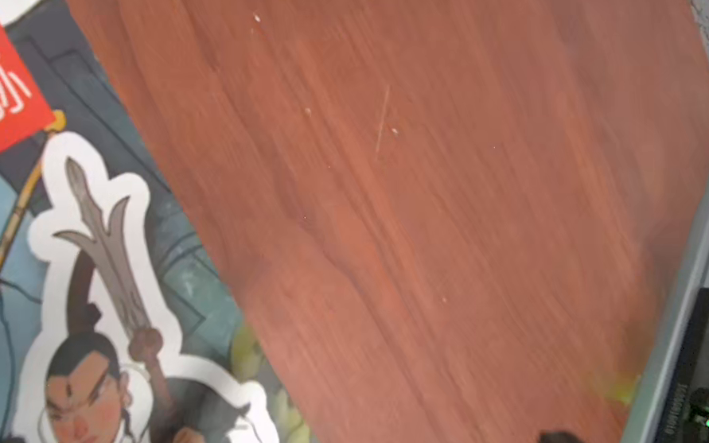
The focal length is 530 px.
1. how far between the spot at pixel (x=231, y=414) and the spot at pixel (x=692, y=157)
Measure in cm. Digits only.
39
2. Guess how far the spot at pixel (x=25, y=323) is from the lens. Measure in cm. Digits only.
10
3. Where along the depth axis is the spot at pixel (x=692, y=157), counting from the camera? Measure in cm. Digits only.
40
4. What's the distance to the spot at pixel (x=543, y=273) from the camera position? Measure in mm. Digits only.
253
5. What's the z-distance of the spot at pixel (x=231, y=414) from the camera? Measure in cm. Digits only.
14
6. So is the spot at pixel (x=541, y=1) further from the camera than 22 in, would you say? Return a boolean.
False
